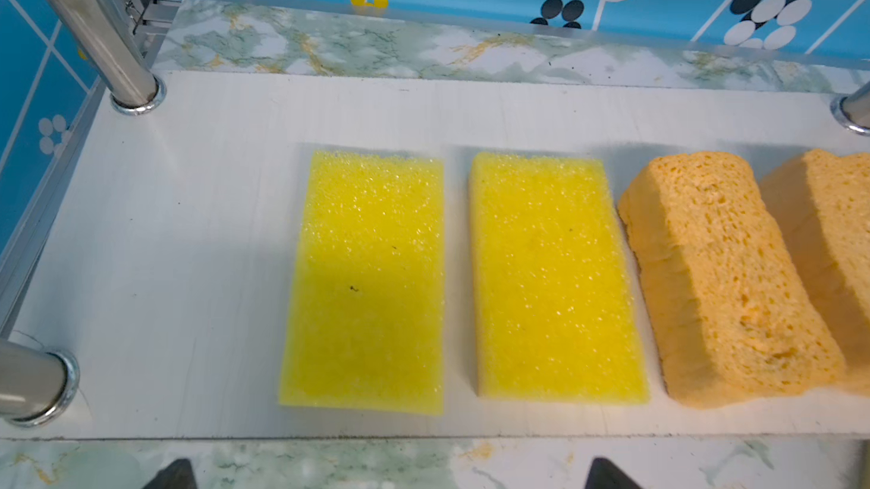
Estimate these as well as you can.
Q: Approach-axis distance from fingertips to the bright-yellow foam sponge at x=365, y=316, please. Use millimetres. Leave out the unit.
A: 80
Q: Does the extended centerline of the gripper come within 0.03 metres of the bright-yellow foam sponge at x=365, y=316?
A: yep
